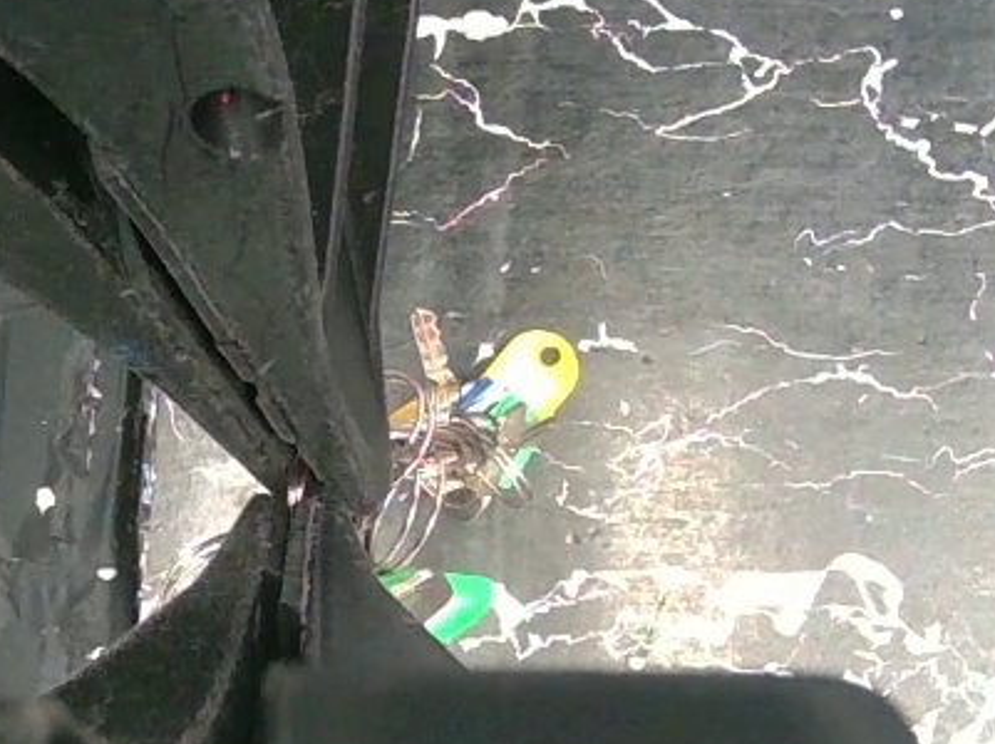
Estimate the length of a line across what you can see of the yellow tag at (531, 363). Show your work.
Real span: about 2.3 cm
Endpoints: (510, 343), (568, 398)
Span in pixels = sqrt((568 - 510)^2 + (398 - 343)^2) = 80 px
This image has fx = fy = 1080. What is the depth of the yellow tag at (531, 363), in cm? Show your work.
Distance from the camera = focal length * real span / span in pixels = 1080 * 2.3 / 80 = 31.1 cm
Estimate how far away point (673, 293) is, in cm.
30.7
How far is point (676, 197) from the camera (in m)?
0.31
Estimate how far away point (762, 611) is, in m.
0.30
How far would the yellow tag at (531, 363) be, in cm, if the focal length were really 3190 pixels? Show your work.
Distance from the camera = focal length * real span / span in pixels = 3190 * 2.3 / 80 = 91.7 cm
